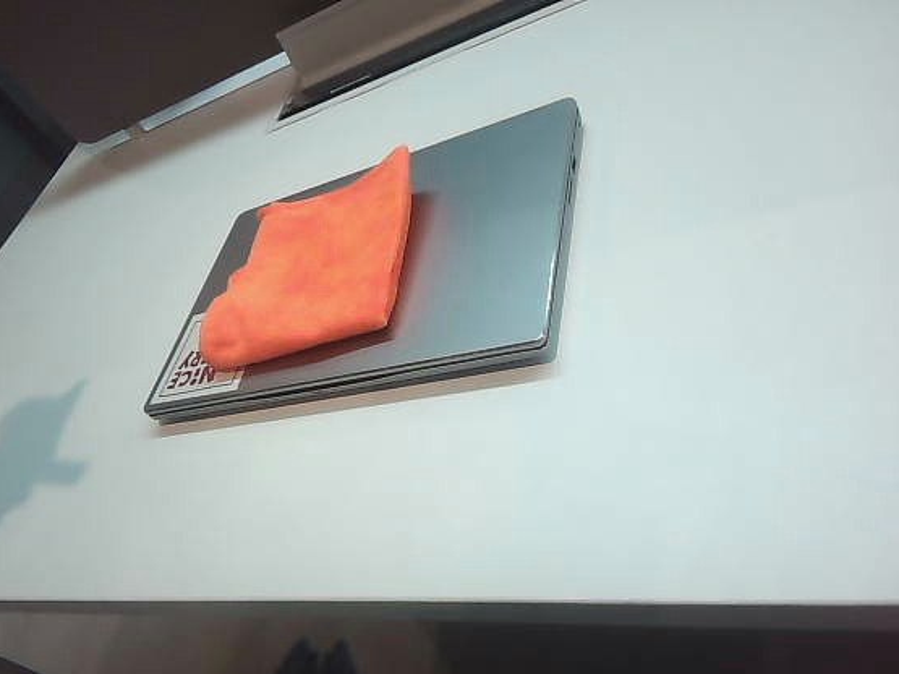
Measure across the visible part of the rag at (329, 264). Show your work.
Actual size ≈ 16.4 cm
Edges: (202, 321), (409, 229)
Apparent size = √((409 - 202)² + (321 - 229)²) = 227 px
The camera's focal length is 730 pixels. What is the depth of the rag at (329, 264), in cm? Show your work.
Depth = focal length · actual size / apparent size = 730 · 16.4 / 227 = 52.7 cm
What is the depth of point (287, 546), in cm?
42.3
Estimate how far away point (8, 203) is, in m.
3.155
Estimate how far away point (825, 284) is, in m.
0.351
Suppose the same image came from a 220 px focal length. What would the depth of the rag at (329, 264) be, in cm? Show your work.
Depth = focal length · actual size / apparent size = 220 · 16.4 / 227 = 15.9 cm
